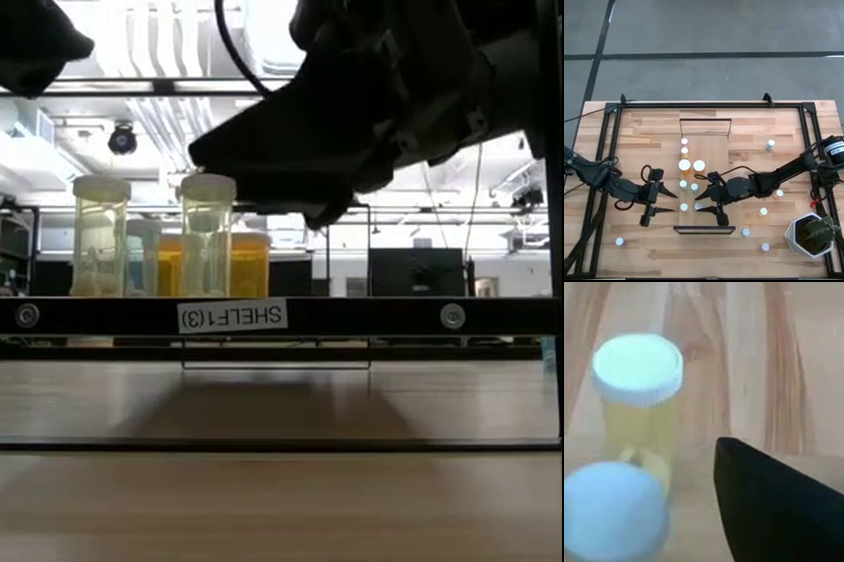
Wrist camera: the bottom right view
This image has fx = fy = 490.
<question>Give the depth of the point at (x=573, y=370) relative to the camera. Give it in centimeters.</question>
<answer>That's 29.9 cm.</answer>
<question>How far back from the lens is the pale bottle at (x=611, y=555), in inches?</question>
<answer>4.0 in from the camera.</answer>
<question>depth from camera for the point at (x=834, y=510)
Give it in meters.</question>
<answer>I'd estimate 0.079 m.</answer>
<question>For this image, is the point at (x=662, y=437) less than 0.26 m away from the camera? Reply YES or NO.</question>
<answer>YES</answer>
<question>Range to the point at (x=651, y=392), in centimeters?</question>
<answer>The depth is 13.7 cm.</answer>
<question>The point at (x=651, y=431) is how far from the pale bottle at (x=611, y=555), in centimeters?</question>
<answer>5.9 cm or so.</answer>
